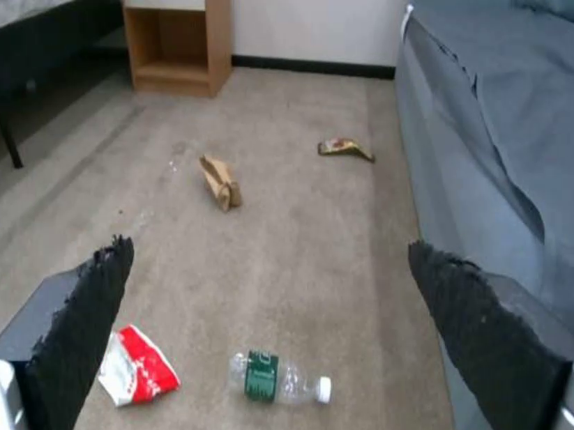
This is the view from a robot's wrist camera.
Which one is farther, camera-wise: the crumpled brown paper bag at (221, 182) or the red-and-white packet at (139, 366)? The crumpled brown paper bag
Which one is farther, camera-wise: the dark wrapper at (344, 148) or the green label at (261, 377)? The dark wrapper
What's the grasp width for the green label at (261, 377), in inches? Around 2.0 inches
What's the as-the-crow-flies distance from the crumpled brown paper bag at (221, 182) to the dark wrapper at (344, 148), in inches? Around 18.6 inches
